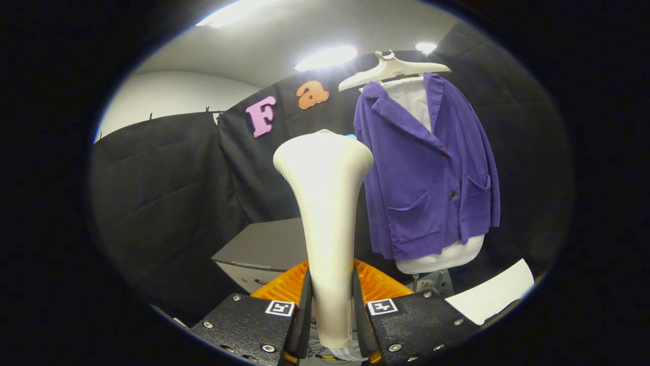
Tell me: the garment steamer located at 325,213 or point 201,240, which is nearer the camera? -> the garment steamer located at 325,213
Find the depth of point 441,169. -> 36 centimetres
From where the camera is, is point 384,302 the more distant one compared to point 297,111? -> no
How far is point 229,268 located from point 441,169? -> 74 centimetres
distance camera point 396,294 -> 8 centimetres
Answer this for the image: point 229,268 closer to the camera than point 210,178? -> yes
